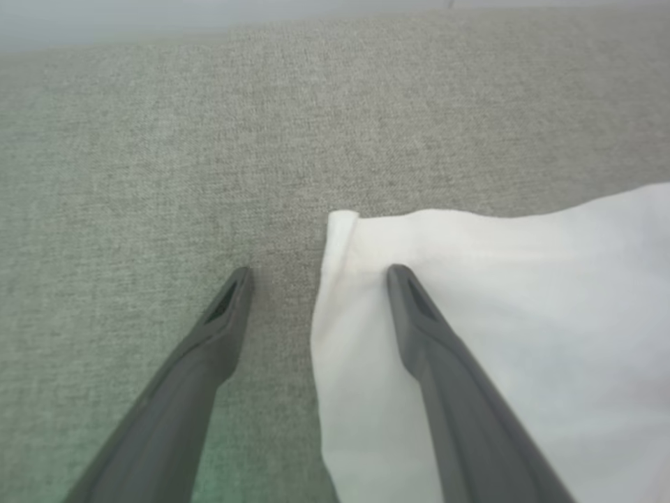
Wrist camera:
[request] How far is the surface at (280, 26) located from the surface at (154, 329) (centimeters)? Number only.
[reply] 14.1
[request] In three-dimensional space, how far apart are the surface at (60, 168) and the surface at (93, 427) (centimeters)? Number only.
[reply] 9.1
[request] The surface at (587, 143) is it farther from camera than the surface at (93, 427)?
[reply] yes
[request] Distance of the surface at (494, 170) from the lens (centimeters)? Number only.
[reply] 12.9
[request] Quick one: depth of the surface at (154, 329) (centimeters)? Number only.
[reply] 9.7
